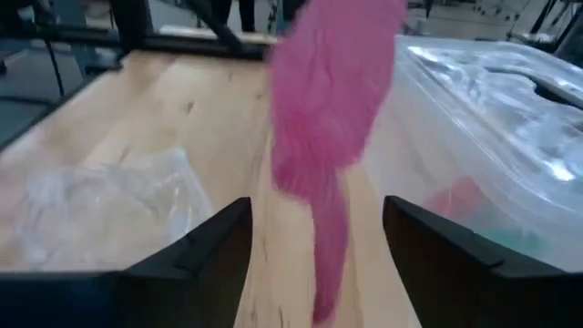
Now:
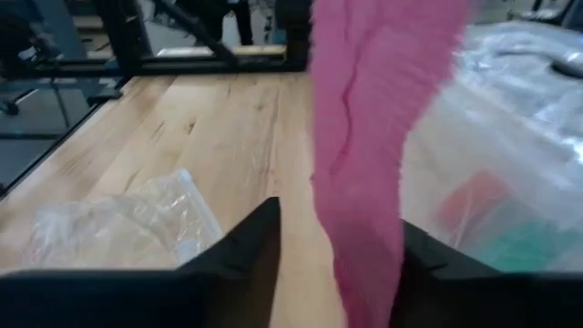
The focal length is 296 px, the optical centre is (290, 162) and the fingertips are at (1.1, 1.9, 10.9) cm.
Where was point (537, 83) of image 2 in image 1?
[522, 102]
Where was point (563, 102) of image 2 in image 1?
[542, 122]
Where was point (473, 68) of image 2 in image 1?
[466, 83]
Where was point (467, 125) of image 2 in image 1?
[454, 132]
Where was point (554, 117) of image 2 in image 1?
[532, 135]
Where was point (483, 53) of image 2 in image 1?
[478, 69]
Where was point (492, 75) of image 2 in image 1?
[483, 90]
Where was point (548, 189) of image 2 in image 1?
[528, 200]
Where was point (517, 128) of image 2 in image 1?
[499, 140]
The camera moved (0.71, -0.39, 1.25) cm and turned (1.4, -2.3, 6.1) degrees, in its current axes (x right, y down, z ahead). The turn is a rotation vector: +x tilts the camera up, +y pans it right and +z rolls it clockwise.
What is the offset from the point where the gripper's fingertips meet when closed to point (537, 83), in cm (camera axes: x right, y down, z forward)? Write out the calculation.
In image 1: (522, 102)
Lens distortion: small
With the camera's turn undone = (522, 102) rotated by (-1.4, 2.3, -6.1) degrees = (533, 82)
Disparity in x = 533 - 537 = -4 px, too small to triangulate
Depth ≈ 20.8 cm
Right of the camera ≈ 17.6 cm
Down from the camera ≈ -5.6 cm
Offset = (right, down, depth) - fingertips = (17.6, -5.6, 20.8) - (1.1, 1.9, 10.9) = (16.5, -7.5, 9.9) cm
Between the fingers? no
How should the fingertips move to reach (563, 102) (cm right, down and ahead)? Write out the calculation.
In image 1: (542, 122)
Lens distortion: small
With the camera's turn undone = (542, 122) rotated by (-1.4, 2.3, -6.1) degrees = (557, 100)
Disparity in x = 557 - 563 = -6 px, too small to triangulate
Depth ≈ 18.6 cm
Right of the camera ≈ 17.4 cm
Down from the camera ≈ -3.8 cm
Offset = (right, down, depth) - fingertips = (17.4, -3.8, 18.6) - (1.1, 1.9, 10.9) = (16.3, -5.7, 7.7) cm
Between the fingers? no
